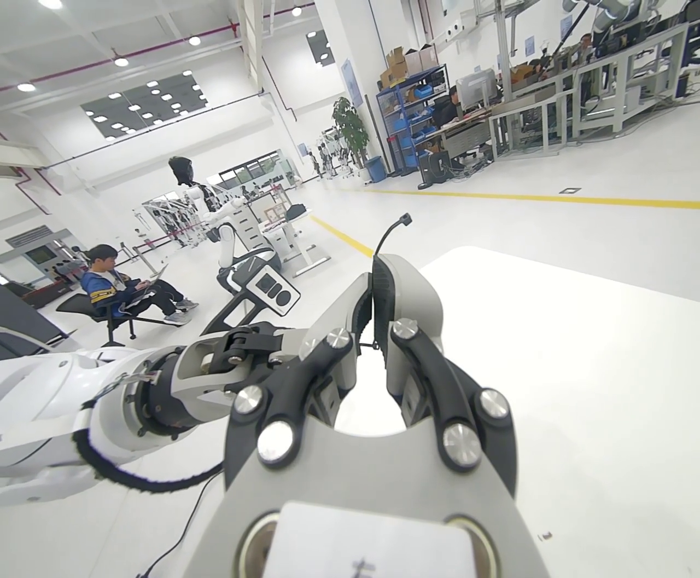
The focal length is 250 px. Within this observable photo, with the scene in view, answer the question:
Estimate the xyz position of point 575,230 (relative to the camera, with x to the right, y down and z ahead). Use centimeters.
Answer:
(145.6, -28.7, 173.8)

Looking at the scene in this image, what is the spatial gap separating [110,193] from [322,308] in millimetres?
6424

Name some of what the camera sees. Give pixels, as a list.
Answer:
- zip tie (406, 219)

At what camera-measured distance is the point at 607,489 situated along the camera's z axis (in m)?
0.233

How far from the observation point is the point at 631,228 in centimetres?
155.4

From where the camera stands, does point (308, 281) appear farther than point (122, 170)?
No

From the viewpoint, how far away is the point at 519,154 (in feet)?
11.835

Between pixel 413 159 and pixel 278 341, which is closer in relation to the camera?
pixel 278 341

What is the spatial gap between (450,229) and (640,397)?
88.60 inches

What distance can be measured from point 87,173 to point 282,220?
5775 mm

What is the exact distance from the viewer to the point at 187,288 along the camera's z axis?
380.9 cm

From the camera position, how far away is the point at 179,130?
216.98 inches

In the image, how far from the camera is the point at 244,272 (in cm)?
24.6

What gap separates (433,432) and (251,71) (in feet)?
26.037

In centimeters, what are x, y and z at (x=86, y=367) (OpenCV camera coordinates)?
(-23.9, 8.2, 20.5)

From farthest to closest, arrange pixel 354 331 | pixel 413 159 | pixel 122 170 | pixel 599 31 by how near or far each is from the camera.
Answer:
1. pixel 122 170
2. pixel 413 159
3. pixel 599 31
4. pixel 354 331

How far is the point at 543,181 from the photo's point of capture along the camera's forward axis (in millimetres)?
2569

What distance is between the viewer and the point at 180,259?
497.4 centimetres
